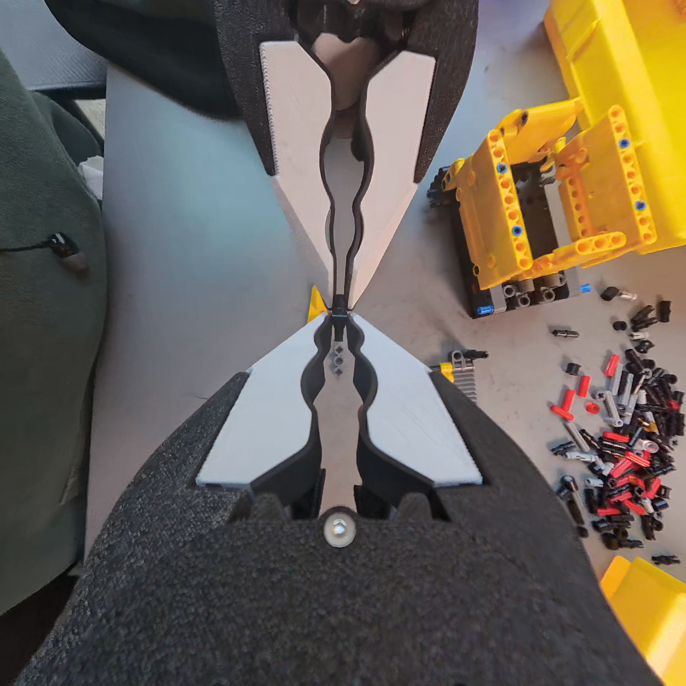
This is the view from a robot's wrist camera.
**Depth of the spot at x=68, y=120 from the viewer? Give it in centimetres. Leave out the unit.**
23.0

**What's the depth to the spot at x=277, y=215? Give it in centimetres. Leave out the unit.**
21.3

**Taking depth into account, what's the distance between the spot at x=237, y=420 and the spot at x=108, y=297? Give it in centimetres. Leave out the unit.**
20.0

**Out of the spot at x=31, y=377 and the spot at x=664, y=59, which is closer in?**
spot at x=31, y=377

